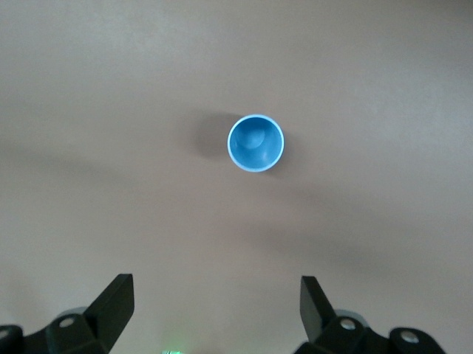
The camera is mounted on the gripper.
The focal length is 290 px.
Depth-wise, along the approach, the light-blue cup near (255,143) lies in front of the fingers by 0.343m.
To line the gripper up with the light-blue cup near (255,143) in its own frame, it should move 0.043m right and 0.081m up.
